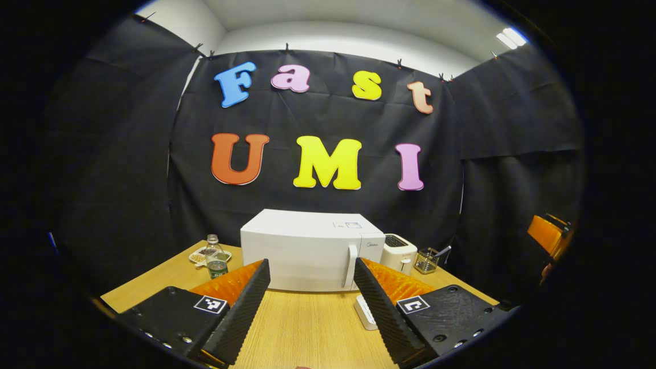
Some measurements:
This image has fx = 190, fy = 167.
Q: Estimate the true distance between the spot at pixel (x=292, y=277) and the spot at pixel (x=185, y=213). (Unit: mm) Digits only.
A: 727
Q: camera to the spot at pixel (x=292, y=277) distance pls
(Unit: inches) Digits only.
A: 17.7
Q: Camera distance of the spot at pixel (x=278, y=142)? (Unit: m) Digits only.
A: 0.869
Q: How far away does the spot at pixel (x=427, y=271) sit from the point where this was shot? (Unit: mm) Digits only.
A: 561
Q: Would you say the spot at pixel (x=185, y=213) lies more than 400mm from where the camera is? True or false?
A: True
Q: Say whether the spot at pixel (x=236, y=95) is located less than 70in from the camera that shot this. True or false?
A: True
